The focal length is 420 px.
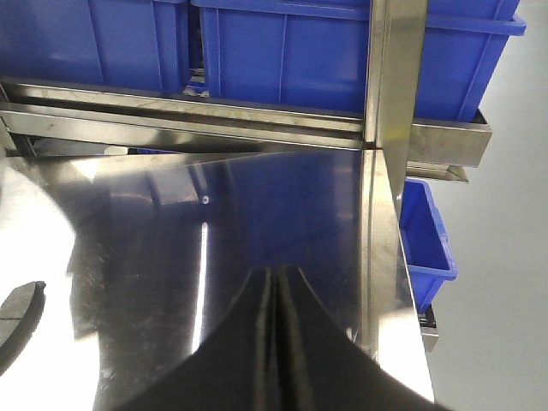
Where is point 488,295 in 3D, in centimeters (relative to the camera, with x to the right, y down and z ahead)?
(66.1, 32.1, 131.2)

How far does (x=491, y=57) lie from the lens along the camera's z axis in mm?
614

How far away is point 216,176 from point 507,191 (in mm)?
1458

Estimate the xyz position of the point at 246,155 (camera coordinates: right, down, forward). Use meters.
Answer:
(-0.041, -0.055, 0.642)

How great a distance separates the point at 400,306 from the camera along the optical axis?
40.4cm

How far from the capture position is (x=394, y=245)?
46.6cm

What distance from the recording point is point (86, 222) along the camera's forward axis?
53.4 centimetres

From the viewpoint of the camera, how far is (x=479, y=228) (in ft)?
5.015

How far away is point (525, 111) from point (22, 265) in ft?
7.517

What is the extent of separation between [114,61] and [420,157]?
1.698ft

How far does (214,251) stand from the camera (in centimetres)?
47.8

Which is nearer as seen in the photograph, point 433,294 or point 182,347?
point 182,347

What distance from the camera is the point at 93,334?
15.76 inches

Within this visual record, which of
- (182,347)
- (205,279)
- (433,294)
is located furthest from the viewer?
(433,294)

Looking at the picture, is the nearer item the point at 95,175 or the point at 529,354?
the point at 95,175

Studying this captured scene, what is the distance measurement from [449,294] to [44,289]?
1200 millimetres

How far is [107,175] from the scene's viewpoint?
616mm

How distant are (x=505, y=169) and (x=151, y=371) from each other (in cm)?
177.8

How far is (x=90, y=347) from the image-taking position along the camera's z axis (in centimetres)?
39.0

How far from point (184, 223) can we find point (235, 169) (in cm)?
12.7

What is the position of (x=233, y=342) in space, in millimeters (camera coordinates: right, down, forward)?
(-7, 28, 79)

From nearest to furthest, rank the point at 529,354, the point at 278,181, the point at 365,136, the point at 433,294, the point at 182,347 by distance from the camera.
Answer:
the point at 182,347
the point at 278,181
the point at 365,136
the point at 433,294
the point at 529,354

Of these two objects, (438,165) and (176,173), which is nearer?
(176,173)
